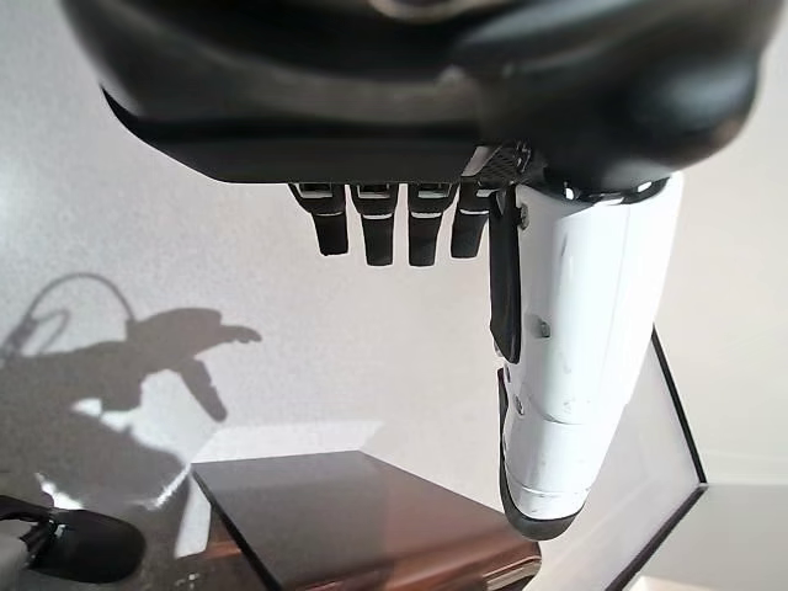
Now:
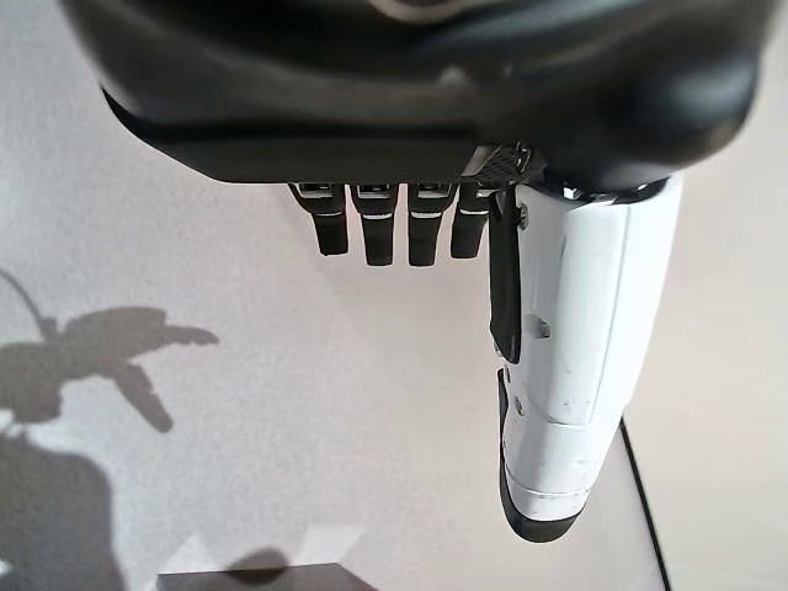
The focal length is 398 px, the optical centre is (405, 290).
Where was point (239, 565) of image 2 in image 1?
[267, 453]
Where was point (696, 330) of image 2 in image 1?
[722, 215]
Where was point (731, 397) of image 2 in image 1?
[762, 279]
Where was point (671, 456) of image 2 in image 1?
[700, 347]
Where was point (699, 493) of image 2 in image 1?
[730, 379]
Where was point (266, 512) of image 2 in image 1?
[285, 410]
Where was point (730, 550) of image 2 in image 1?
[763, 431]
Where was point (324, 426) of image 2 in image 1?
[331, 335]
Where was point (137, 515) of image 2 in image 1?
[166, 414]
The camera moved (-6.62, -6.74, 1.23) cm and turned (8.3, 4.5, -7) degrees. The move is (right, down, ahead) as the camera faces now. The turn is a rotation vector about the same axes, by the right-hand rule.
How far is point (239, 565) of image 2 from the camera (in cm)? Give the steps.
Match in image 1: (267, 453)
Lens distortion: small
Without the rotation = (267, 453) rotated by (-8.3, -4.5, 7) degrees = (194, 510)
Shift in y = 510 − 565 = -55 px
Pixels from centre = 510 − 290 = 220 px
Depth = (focal length × move down − pixels from centre × move ahead) / shift = (398 × (-6.74) − 220 × 1.23) / (-55) = (-2682.52 − 270.6) / (-55) = -2953.12 / (-55) = 53.7 cm
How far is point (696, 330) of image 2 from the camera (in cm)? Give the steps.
Match in image 1: (722, 215)
Lens distortion: small
Without the rotation = (722, 215) rotated by (-8.3, -4.5, 7) degrees = (674, 311)
Shift in x = 674 − 696 = -22 px
Pixels from centre = 674 − 405 = 269 px
Depth = (focal length × move right − pixels from centre × move ahead) / shift = (398 × (-6.62) − 269 × 1.23) / (-22) = (-2634.76 − 330.87) / (-22) = -2965.63 / (-22) = 134.8 cm
